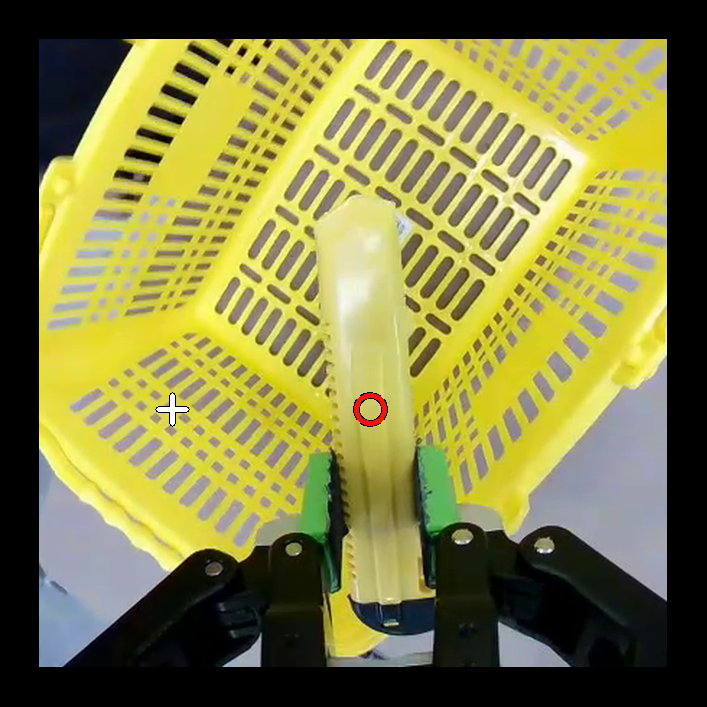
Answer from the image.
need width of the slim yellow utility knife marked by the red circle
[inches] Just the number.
0.8

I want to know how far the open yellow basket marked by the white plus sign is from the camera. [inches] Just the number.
12.6

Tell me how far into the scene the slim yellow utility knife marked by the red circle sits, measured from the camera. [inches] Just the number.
5.3

